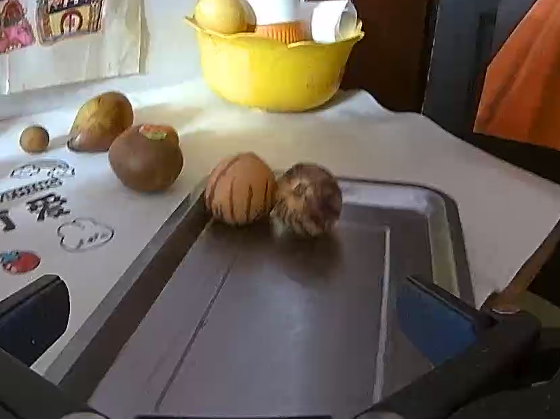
The small brown round fruit @ (x=239, y=193) is roughly 5.3 cm across.
In the real scene, the tray @ (x=225, y=322) and the small brown round fruit @ (x=239, y=193) are separated by 10.3 cm, point to point.
When the tray and the yellow bowl are compared by distance to the camera, the closer is the tray.
From the lens, the small brown round fruit @ (x=239, y=193) is about 35.3 cm away.
